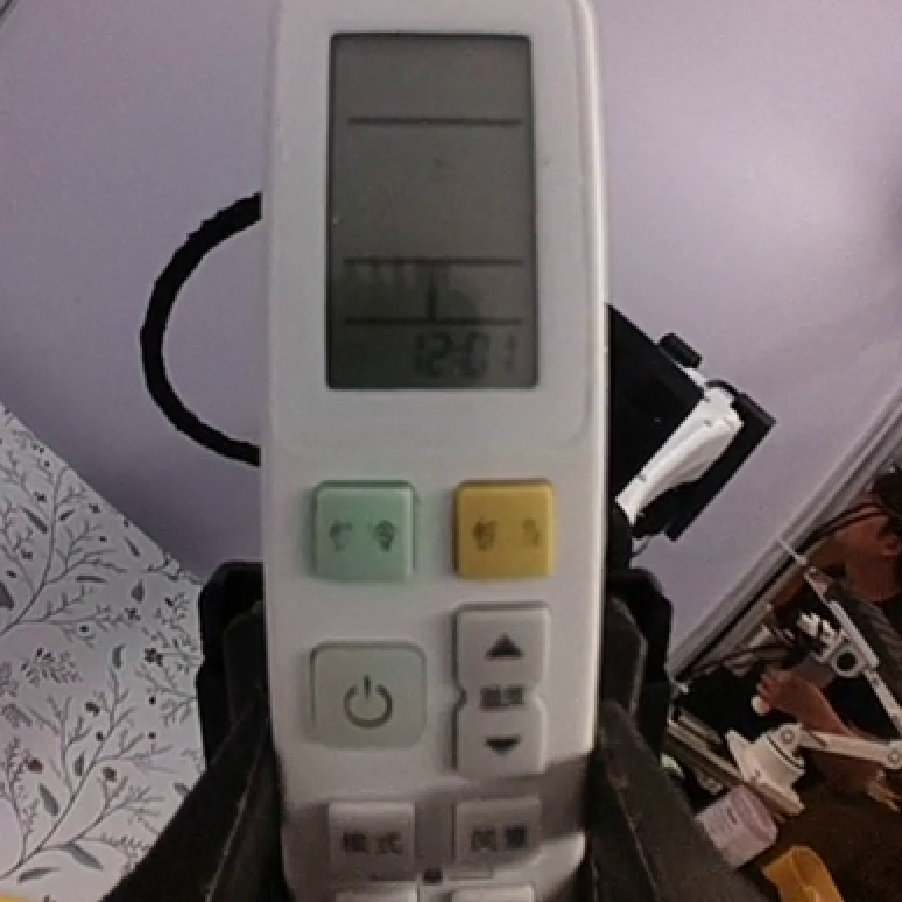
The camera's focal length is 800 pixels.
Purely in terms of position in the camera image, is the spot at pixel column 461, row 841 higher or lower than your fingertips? lower
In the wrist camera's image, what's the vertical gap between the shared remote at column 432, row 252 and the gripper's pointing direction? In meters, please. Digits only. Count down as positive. -0.062
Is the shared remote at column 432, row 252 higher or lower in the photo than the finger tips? higher
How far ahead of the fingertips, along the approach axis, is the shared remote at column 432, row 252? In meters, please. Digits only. 0.010
